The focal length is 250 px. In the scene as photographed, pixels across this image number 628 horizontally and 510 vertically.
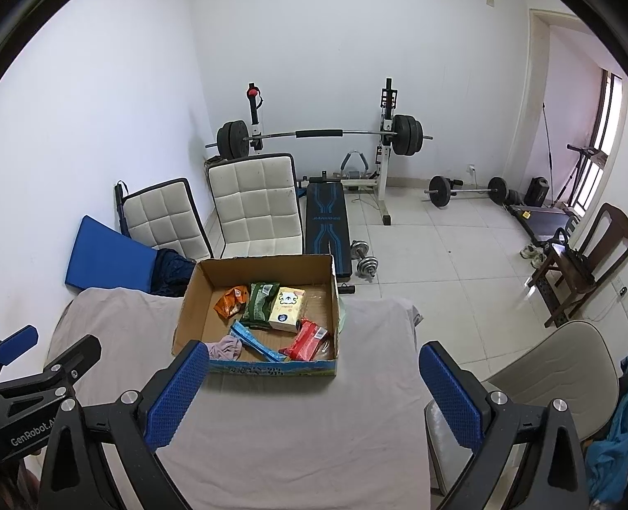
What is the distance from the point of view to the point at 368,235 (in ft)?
5.87

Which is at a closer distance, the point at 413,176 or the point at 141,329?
the point at 141,329

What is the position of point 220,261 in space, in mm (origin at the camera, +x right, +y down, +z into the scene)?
(-217, 13, 561)

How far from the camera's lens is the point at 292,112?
5.877 feet

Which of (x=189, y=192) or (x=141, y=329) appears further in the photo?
(x=189, y=192)

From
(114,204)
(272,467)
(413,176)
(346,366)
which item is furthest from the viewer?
(413,176)

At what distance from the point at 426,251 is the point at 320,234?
0.75m

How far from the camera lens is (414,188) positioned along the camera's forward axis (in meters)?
2.24

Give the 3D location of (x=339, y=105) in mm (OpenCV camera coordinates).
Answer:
(196, -1182, 1741)

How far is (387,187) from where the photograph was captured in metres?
2.26

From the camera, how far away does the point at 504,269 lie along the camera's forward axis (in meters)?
1.49

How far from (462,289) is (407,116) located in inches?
47.88

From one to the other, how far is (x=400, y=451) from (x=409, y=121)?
1.74m

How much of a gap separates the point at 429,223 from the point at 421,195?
1.394ft

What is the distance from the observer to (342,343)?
0.52 meters

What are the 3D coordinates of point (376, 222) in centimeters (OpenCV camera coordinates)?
(47.3, -25.3, 189.6)

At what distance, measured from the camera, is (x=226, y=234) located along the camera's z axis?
1.17 m

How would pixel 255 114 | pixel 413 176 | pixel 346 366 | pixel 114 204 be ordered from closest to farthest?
1. pixel 346 366
2. pixel 114 204
3. pixel 255 114
4. pixel 413 176

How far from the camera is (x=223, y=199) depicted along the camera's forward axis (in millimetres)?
1063

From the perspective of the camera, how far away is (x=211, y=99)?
5.485 feet

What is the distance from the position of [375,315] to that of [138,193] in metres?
1.06

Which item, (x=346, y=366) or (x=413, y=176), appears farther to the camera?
(x=413, y=176)

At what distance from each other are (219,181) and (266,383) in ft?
2.80
